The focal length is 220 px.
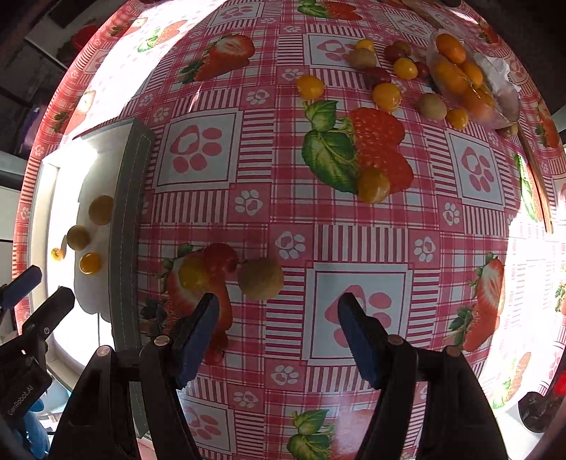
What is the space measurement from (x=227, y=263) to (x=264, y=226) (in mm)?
34

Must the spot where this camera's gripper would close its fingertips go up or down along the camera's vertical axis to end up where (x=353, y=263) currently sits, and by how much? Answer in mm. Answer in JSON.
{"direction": "up", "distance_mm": 22}

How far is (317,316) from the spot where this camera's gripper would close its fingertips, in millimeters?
29

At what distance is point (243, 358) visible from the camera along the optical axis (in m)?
0.139

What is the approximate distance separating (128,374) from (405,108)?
251mm

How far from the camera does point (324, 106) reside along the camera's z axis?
14.5 centimetres

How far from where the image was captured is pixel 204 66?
161mm

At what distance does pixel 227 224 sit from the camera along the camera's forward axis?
14.6cm

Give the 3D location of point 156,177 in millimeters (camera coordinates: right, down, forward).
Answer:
(-101, -53, 157)

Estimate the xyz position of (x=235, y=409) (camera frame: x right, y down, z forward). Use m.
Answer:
(-0.034, 0.137, 0.136)

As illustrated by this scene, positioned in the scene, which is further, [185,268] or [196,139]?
[196,139]

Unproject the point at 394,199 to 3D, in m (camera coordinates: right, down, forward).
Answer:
(0.082, -0.030, 0.136)

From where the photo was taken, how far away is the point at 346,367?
0.131m

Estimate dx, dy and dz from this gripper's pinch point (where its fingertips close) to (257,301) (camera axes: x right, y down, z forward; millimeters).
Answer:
(-15, 3, 12)

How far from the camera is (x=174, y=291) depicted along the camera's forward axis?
147 mm

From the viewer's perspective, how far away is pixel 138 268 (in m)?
0.152

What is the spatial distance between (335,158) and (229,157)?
0.252 ft

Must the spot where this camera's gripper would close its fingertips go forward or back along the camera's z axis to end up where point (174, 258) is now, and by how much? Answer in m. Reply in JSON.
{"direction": "forward", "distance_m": 0.019}

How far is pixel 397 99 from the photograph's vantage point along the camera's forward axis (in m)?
0.122

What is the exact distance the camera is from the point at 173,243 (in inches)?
5.89

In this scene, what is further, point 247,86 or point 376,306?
point 247,86

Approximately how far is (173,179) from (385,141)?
0.550 feet

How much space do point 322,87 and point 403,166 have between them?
0.086m

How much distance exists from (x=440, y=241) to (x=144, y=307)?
0.778 ft
